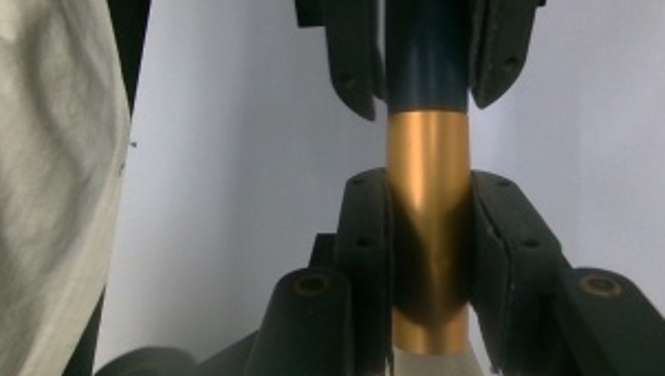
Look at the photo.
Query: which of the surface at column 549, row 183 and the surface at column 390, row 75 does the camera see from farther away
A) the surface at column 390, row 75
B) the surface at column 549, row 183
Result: B)
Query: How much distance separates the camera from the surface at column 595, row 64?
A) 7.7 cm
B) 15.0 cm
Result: B)
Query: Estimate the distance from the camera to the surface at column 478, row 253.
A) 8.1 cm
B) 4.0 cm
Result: A)
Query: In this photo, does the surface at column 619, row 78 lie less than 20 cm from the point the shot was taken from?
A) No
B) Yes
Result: B)
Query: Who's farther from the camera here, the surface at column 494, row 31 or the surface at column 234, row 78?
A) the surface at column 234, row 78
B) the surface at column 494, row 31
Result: A)
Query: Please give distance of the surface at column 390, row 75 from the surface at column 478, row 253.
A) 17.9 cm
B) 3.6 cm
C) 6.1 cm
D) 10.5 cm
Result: B)
